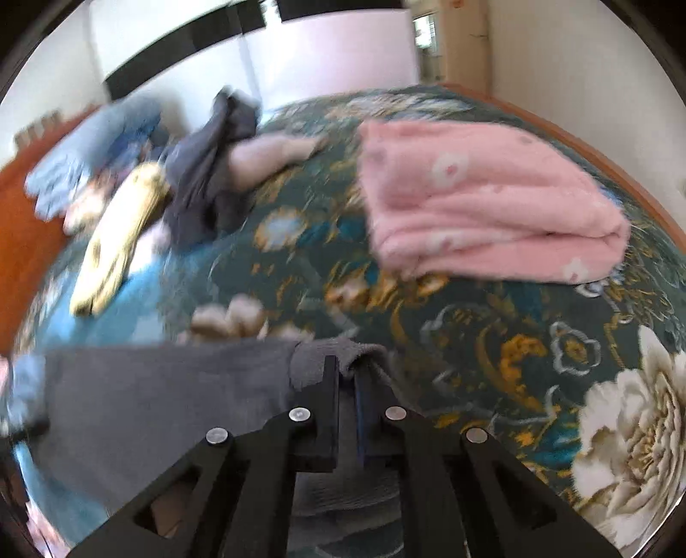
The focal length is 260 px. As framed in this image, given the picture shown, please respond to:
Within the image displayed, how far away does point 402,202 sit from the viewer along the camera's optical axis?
20.4 cm

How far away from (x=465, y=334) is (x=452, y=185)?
11.7 cm

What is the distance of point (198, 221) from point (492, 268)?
0.36 m

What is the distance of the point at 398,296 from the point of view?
20.7cm

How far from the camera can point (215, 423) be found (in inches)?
5.77

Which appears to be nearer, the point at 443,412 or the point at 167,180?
the point at 443,412

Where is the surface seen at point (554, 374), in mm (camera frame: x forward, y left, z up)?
(136, -152, -58)

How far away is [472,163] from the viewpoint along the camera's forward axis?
0.18 metres

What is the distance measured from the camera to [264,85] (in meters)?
1.19

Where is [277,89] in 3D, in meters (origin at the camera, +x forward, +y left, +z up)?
(1.229, 0.395, 1.267)

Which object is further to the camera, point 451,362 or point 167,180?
point 167,180

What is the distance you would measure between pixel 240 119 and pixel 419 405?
1.918 ft

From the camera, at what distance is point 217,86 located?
3.691 feet

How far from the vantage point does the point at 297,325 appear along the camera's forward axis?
209mm

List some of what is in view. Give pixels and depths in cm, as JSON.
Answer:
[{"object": "grey garment", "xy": [171, 386], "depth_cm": 16.9}, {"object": "folded pink garment", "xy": [484, 206], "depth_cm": 18.6}]

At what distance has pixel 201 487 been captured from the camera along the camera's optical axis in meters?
0.04

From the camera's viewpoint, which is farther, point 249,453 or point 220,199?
point 220,199

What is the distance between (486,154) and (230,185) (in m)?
0.32
